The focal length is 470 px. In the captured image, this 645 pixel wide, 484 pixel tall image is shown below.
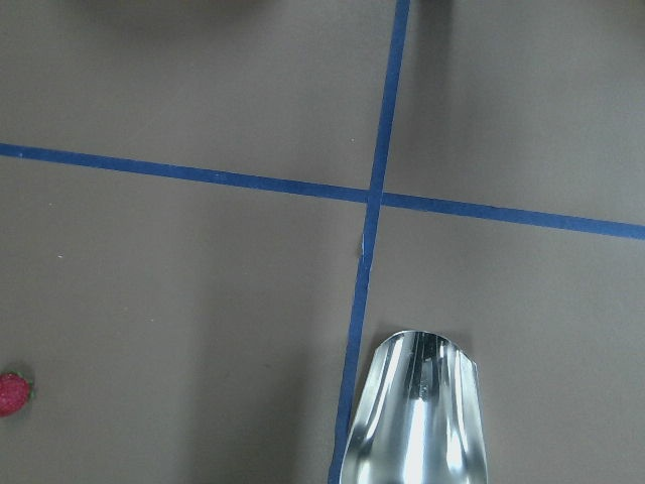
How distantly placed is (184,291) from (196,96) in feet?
0.501

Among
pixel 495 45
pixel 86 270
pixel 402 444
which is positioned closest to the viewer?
pixel 402 444

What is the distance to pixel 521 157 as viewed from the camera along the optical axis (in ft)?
1.121

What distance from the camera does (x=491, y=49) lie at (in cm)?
34.5

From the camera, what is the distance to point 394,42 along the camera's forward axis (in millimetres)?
351

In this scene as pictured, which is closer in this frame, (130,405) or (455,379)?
(455,379)

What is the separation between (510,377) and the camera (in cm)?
34.0

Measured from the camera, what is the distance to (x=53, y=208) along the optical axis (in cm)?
37.3

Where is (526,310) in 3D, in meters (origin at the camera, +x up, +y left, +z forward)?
(-0.051, -0.148, 0.339)

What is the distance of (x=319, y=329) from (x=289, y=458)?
0.330 feet

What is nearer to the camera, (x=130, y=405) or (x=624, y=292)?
(x=624, y=292)

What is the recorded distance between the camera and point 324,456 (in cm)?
35.3

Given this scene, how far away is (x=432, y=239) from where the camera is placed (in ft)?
1.135

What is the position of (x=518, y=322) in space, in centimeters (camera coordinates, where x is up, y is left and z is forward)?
(-6.0, -14.2, 34.0)

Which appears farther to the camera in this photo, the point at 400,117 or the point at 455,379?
the point at 400,117

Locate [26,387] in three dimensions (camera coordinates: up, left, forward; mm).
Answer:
(-115, 232, 363)

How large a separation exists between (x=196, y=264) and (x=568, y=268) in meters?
0.278

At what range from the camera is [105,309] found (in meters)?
0.368

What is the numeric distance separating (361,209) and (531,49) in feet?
0.561

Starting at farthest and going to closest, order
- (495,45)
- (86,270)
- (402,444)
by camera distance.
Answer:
(86,270)
(495,45)
(402,444)

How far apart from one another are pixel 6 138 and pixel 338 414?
0.345 meters

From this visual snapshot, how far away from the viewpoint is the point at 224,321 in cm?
35.9

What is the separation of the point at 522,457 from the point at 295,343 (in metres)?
0.184
